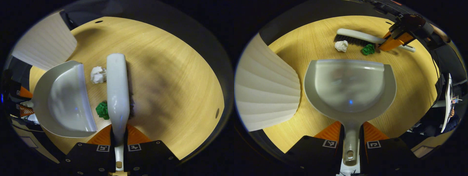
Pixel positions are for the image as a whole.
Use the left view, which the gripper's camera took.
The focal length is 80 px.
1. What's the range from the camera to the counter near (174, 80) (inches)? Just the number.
5.9
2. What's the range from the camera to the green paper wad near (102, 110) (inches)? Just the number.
5.8
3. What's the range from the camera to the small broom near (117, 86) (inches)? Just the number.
4.2
